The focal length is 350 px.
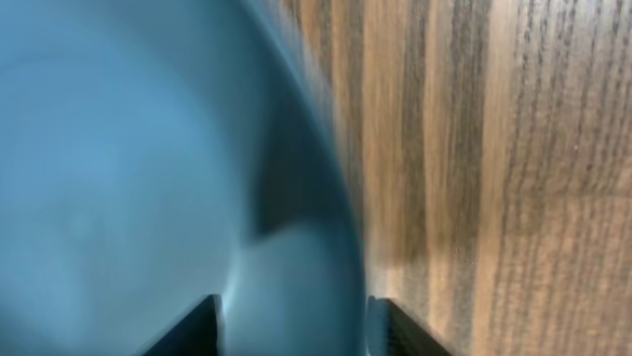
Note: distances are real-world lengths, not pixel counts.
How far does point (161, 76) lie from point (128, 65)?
10mm

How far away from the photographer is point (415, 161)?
0.10 metres

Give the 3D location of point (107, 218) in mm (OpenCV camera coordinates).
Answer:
(-67, 13, 109)

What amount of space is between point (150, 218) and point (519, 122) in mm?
110

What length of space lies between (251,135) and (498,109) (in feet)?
0.22

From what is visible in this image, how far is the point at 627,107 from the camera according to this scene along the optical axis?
0.09 metres

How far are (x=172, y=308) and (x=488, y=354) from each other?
103mm

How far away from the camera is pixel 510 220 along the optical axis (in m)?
0.10

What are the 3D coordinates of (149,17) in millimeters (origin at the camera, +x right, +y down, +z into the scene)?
(-45, -43, 94)

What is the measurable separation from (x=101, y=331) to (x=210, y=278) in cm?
4.9

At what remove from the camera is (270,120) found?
0.10m

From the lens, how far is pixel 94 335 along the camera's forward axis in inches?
4.78

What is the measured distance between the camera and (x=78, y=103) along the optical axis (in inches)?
4.01

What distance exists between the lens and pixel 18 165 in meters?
0.11

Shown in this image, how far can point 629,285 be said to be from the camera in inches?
3.91

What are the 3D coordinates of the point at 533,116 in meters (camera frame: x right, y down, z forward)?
(0.057, -0.016, 0.094)

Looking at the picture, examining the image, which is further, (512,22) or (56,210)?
(56,210)

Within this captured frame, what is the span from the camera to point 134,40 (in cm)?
9.6

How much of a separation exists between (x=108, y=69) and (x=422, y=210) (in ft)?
0.33

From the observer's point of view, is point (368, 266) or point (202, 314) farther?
point (368, 266)
